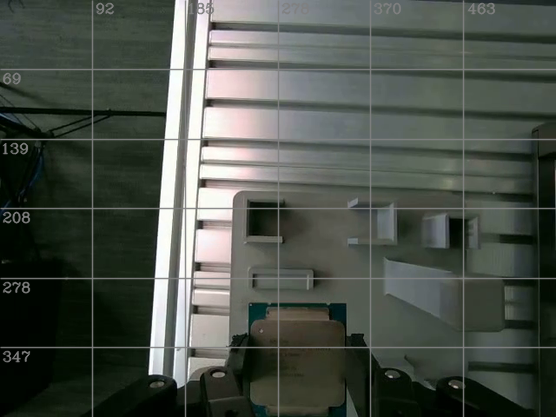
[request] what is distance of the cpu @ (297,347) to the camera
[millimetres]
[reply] 152 mm
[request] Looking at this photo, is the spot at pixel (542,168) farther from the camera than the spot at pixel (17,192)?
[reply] No
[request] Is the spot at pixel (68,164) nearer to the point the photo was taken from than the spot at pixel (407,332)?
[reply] No
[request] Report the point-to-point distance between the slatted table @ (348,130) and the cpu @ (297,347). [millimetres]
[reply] 233 mm
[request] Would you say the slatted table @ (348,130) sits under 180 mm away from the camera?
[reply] No
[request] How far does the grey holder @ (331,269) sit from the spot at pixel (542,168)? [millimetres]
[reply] 211 mm
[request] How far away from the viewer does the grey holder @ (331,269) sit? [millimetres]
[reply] 315 mm
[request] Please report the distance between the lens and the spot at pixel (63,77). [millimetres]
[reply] 1226 mm
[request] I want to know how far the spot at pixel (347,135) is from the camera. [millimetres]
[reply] 330 mm
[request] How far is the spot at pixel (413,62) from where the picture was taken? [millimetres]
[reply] 334 mm
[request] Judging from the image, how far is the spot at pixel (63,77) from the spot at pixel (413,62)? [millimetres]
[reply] 1310 mm
